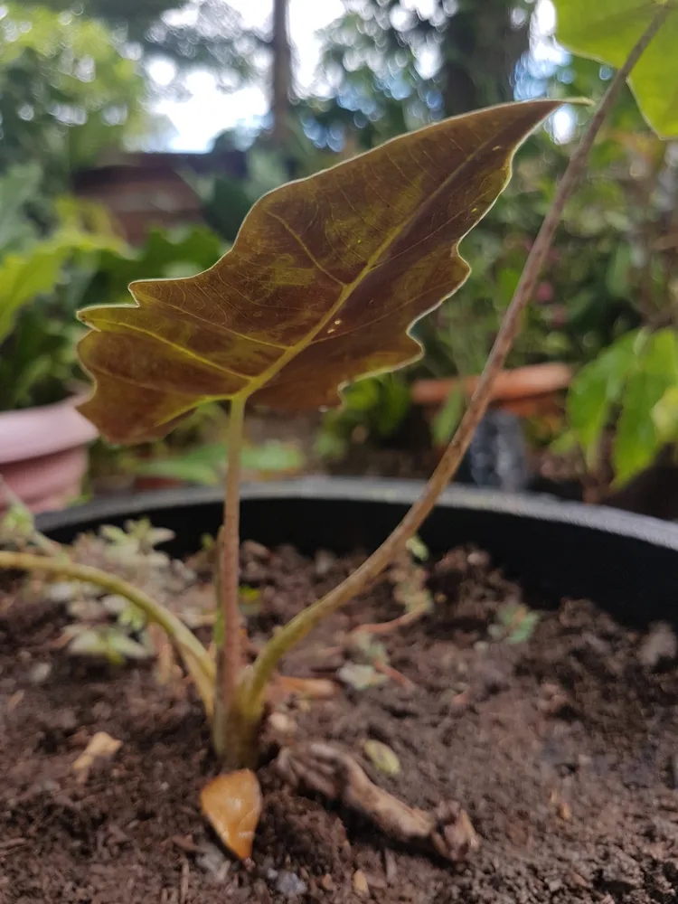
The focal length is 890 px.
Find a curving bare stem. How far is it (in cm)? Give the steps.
Location: (476, 401)
Edges: (254, 700), (666, 5)
Size in pixels = √((666 − 254)² + (700 − 5)²) = 808 px
True size ≈ 23.0 cm
Depth = focal length × true size / size in pixels = 890 × 23.0 / 808 = 25.3 cm
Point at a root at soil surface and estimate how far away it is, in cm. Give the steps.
Location: (377, 801)
Edges: (281, 752), (476, 848)
Size in pixels = √((476 − 281)² + (848 − 752)²) = 217 px
True size ≈ 6.9 cm
Depth = focal length × true size / size in pixels = 890 × 6.9 / 217 = 28.3 cm
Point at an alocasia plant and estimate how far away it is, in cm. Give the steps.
Location: (301, 313)
Edges: (215, 742), (536, 100)
Size in pixels = √((536 − 215)² + (742 − 100)²) = 718 px
True size ≈ 18.9 cm
Depth = focal length × true size / size in pixels = 890 × 18.9 / 718 = 23.4 cm
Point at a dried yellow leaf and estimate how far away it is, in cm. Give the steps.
Location: (234, 809)
Edges: (230, 772), (240, 859)
Size in pixels = √((240 − 230)² + (859 − 772)²) = 88 px
True size ≈ 2.7 cm
Depth = focal length × true size / size in pixels = 890 × 2.7 / 88 = 27.3 cm
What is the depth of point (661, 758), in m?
0.306
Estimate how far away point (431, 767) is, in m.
0.306
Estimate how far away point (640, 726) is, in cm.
32.1
